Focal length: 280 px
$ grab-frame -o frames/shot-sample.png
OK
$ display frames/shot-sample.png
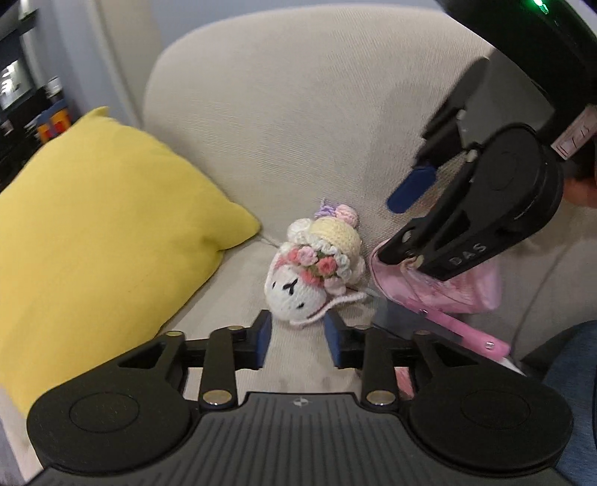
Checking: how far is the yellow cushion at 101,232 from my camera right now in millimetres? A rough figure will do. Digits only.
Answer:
221
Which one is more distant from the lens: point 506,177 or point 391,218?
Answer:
point 391,218
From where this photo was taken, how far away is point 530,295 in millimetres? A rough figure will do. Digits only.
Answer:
166
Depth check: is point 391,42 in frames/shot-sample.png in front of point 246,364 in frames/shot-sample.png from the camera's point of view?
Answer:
no
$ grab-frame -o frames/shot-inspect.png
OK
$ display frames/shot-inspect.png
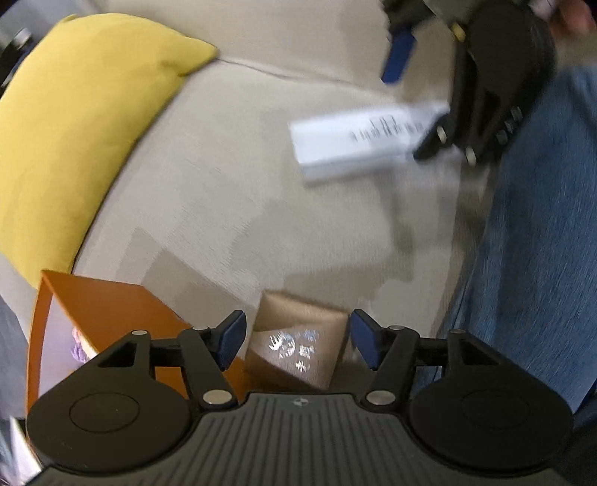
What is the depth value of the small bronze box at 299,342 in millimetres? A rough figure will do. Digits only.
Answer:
163
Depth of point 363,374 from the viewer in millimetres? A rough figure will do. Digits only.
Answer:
178
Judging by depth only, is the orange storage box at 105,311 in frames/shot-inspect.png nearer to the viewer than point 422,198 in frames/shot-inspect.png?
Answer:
yes
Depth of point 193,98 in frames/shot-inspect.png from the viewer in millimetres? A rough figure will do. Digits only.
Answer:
277
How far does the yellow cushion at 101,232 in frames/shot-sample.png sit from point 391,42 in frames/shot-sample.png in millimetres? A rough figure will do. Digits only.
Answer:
291
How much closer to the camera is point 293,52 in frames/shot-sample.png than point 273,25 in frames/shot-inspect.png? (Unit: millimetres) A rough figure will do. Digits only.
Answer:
44
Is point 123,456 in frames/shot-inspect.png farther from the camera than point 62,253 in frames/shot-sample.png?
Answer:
no
